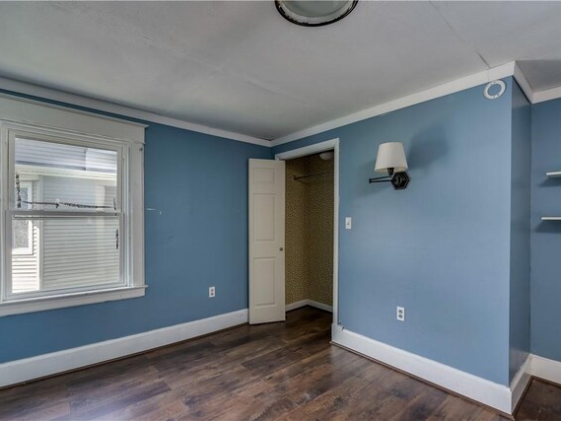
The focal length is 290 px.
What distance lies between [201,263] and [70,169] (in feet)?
5.13

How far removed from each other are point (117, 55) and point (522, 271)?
131 inches

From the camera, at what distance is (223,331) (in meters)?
3.40

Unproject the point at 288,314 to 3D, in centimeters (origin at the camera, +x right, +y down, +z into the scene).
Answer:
(11, 146, 405)

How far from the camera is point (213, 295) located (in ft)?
11.2

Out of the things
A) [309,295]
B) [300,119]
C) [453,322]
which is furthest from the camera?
[309,295]

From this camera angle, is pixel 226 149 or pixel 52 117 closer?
pixel 52 117

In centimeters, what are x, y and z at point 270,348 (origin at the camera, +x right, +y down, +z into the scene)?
(-10, 142, 294)

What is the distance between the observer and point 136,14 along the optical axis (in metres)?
1.52

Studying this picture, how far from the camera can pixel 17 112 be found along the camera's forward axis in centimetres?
231

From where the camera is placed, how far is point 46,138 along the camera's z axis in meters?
2.48

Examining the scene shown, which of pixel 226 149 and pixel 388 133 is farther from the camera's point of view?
pixel 226 149

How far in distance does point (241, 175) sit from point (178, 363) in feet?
7.14

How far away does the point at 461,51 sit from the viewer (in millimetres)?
1840

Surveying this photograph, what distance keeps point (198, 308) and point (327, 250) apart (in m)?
1.95

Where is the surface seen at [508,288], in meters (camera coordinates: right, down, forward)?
(1.58, 0.54, 1.96)

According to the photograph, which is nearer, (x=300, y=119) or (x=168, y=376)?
(x=168, y=376)

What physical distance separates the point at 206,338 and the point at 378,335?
1.84 m

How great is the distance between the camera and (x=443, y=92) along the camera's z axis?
7.54ft

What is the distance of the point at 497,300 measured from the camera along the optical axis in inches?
78.6

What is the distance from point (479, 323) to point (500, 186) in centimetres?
101

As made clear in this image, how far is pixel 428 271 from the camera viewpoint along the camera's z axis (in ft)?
7.77

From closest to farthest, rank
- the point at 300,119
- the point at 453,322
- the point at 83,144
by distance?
the point at 453,322 → the point at 83,144 → the point at 300,119
